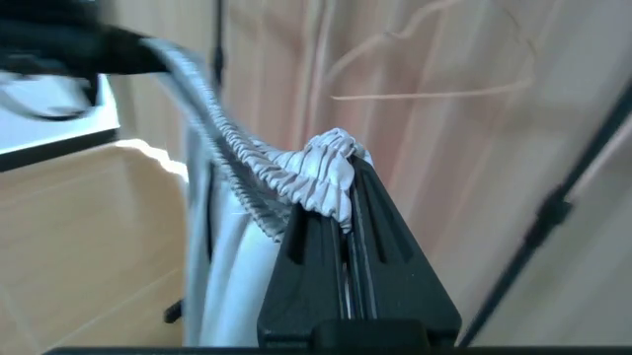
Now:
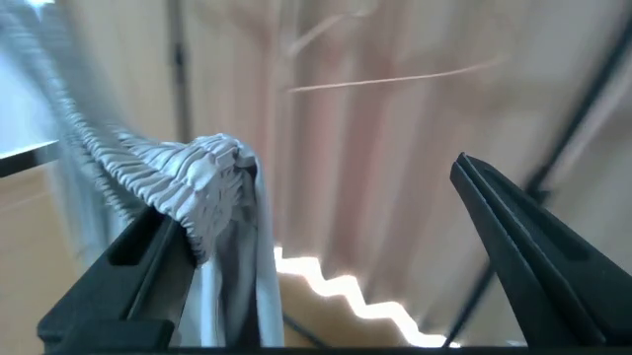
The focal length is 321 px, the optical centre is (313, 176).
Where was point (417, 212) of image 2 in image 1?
[434, 223]
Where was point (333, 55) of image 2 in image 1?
[363, 67]
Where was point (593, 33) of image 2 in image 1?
[621, 60]
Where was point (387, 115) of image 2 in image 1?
[412, 127]
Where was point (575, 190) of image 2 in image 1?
[594, 212]
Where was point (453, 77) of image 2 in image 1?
[479, 94]
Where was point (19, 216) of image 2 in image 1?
[52, 200]
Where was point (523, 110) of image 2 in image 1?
[547, 131]
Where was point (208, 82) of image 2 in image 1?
[241, 85]
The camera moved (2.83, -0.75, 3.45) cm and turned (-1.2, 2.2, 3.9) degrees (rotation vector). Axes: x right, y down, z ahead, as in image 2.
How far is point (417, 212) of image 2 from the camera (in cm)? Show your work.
Same point in image 1: (434, 223)
Lens distortion: small
With the camera's turn undone = (434, 223) rotated by (1.2, -2.2, -3.9) degrees = (422, 208)
Disparity in x = 422 - 417 = 5 px, too small to triangulate
Depth by eye ~ 88.4 cm
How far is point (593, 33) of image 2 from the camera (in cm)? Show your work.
Same point in image 1: (621, 60)
Lens distortion: small
With the camera's turn undone = (621, 60) rotated by (1.2, -2.2, -3.9) degrees = (592, 37)
Disparity in y = 37 - 33 = 4 px, too small to triangulate
Depth by eye ~ 55.5 cm
